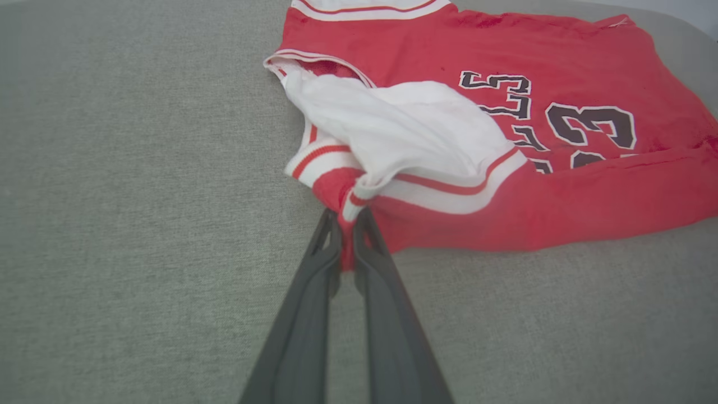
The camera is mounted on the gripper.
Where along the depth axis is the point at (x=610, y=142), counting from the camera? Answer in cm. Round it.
22 cm.
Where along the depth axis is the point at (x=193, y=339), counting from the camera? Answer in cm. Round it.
14 cm.
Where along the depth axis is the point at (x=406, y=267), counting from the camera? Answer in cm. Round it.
17 cm.
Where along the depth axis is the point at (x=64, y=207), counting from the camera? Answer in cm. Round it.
16 cm.
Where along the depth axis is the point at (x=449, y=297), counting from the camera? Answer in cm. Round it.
16 cm.
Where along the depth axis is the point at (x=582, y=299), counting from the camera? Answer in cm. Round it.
17 cm.
